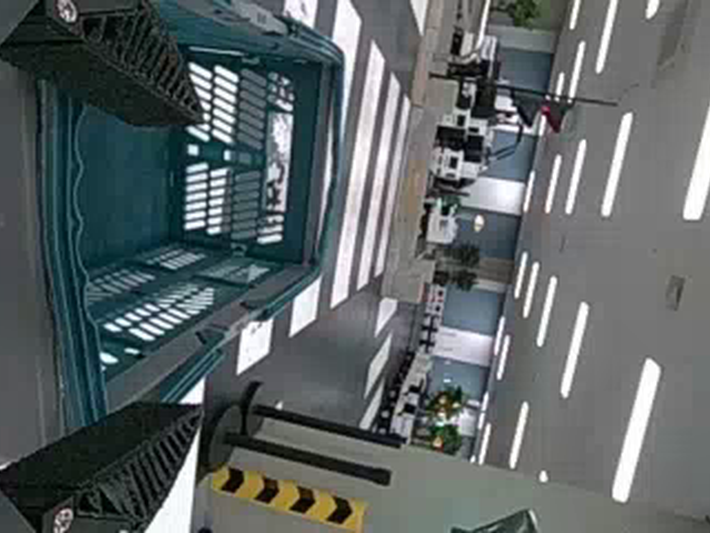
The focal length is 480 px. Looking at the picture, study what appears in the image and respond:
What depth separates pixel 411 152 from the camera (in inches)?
268.96

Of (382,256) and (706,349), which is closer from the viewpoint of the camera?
(706,349)

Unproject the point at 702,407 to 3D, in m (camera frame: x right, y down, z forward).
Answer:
(2.216, 0.901, 2.927)

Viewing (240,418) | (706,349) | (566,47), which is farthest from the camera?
(566,47)

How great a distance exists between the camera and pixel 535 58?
12.897 metres

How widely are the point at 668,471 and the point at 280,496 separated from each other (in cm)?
266.3

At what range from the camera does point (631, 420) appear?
3907mm

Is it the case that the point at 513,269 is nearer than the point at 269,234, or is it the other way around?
the point at 269,234

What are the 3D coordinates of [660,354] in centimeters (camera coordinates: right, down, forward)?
(242.3, 69.7, 366.9)

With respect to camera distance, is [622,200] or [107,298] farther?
[622,200]

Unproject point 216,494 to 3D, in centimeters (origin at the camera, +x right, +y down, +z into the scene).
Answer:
(-71.0, 117.2, 251.2)

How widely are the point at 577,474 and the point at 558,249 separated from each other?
4333 mm

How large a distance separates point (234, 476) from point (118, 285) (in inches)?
95.34

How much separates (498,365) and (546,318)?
5.019 metres

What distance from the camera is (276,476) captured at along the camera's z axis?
2.526 m

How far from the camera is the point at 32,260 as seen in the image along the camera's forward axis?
0.528 feet

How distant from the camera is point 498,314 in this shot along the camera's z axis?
550.29 inches

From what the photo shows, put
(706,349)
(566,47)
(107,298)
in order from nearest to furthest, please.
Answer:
(107,298) → (706,349) → (566,47)

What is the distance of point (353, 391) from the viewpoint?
615.4cm

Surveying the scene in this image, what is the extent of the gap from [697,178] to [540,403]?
16.185 ft

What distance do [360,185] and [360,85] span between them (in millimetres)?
930

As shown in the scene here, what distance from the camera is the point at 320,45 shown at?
347 millimetres

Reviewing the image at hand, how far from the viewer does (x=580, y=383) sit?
565.7cm
